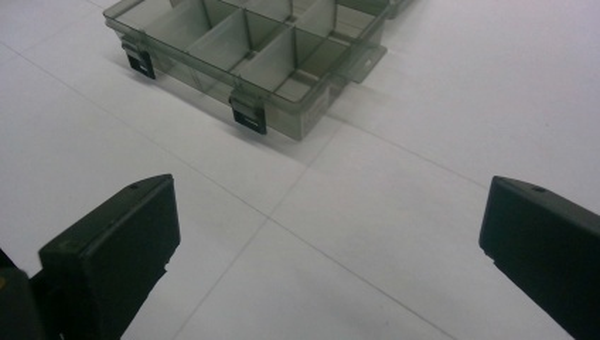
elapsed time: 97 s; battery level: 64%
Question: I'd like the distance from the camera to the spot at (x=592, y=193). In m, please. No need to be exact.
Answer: approximately 0.19m

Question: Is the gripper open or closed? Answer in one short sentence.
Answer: The gripper is open.

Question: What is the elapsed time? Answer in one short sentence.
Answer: The elapsed time is 97 s.

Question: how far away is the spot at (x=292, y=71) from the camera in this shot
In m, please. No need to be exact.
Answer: approximately 0.25m

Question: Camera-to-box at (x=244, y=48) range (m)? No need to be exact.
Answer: approximately 0.26m

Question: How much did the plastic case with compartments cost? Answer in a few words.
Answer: Can't tell from the photo.

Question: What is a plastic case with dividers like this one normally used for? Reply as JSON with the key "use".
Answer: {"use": "storing and sorting small items"}

